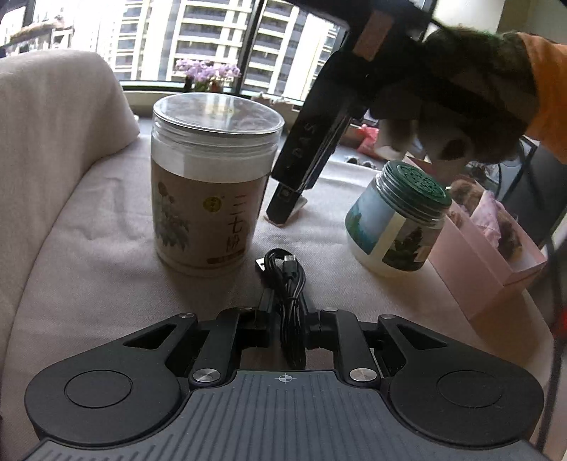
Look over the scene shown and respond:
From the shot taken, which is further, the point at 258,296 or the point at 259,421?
the point at 258,296

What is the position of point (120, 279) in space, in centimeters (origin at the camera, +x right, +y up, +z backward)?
(-11.2, -2.8, -15.5)

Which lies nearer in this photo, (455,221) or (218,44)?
(455,221)

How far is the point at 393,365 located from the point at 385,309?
0.464ft

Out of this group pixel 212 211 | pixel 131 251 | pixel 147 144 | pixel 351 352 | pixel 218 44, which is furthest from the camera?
pixel 218 44

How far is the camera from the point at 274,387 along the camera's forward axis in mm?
59

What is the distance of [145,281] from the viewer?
0.161m

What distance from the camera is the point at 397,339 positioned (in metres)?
0.076

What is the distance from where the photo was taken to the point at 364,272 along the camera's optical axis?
227 millimetres

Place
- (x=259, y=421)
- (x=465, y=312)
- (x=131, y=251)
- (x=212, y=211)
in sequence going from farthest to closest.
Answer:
(x=465, y=312) > (x=131, y=251) > (x=212, y=211) > (x=259, y=421)

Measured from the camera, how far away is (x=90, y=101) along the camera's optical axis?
0.604 feet

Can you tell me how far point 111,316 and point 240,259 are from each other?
0.098 metres

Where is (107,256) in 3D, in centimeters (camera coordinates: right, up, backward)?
(-13.1, -1.4, -16.4)

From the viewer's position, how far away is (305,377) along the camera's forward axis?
0.062 metres

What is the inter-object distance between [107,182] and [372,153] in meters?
2.302

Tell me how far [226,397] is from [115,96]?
0.311 metres

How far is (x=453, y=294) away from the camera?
0.225 m

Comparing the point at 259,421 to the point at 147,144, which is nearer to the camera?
the point at 259,421

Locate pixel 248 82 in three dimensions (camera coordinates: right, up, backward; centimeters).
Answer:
(-29.0, 125.5, -187.4)

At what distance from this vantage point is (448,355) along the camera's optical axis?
0.061 metres

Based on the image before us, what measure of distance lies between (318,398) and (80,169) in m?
0.293

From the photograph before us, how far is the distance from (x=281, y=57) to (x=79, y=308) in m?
2.217

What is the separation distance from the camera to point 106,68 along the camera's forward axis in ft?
0.619
